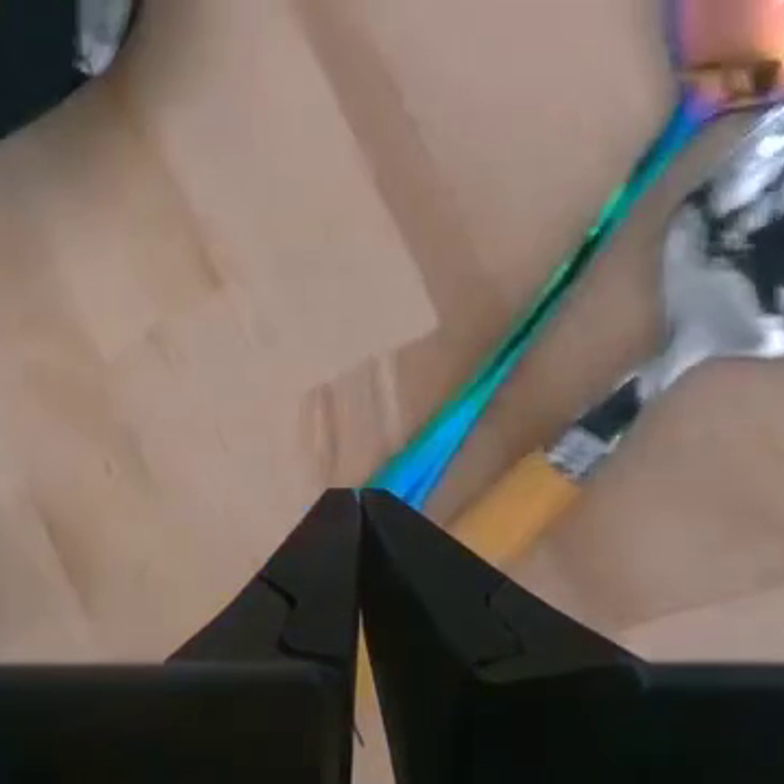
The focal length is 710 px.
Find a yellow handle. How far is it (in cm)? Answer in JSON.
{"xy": [528, 499], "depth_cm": 15.2}
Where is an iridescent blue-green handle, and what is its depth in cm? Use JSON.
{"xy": [412, 475], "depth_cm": 16.9}
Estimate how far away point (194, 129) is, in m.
0.179
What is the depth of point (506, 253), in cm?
15.4
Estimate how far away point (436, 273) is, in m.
0.161
